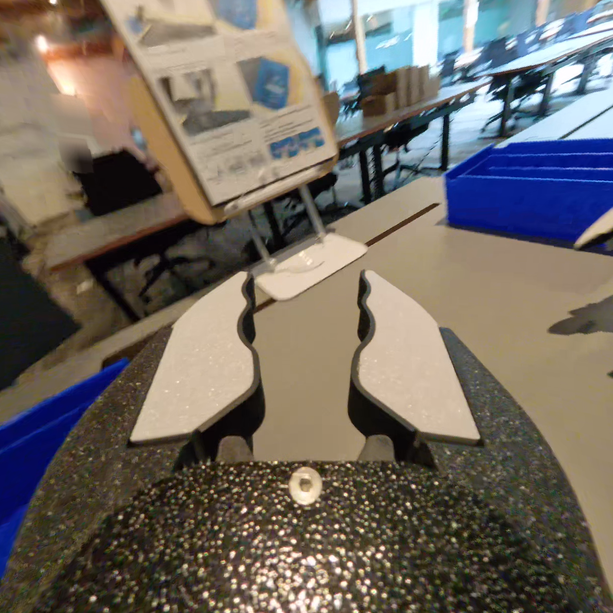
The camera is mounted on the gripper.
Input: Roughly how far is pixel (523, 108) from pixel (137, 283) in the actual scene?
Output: Straight line: 5.398 m.
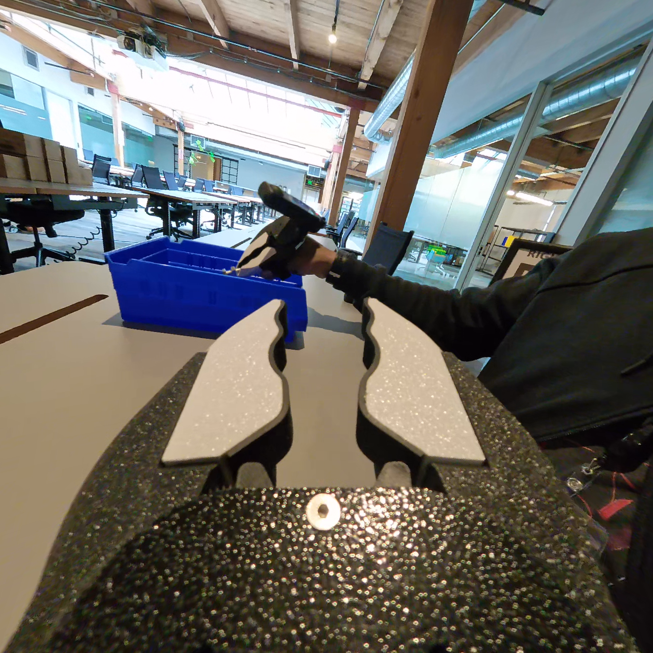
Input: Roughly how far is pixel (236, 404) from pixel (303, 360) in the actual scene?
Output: Straight line: 0.357 m.
